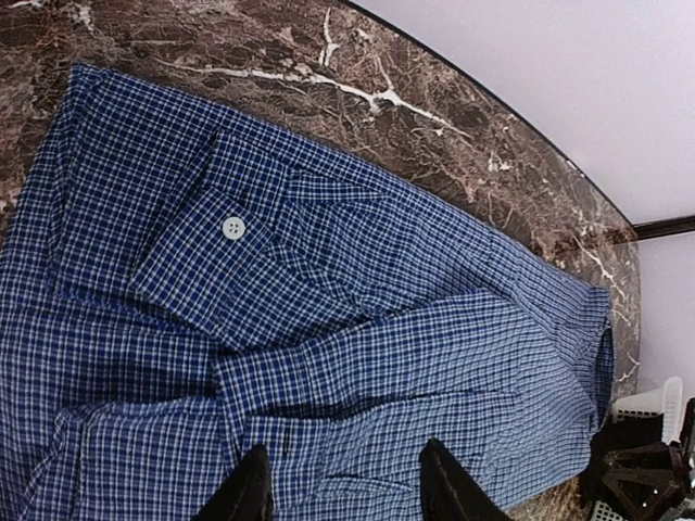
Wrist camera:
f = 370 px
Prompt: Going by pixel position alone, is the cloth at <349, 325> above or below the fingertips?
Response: above

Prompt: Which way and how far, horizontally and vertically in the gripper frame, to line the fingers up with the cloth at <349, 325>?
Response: right 0.4 cm, then down 4.7 cm

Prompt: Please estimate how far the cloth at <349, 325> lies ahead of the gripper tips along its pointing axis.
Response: about 13.8 cm

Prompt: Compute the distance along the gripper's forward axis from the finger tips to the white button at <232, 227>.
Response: about 12.8 cm

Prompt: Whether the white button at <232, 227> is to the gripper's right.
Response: no

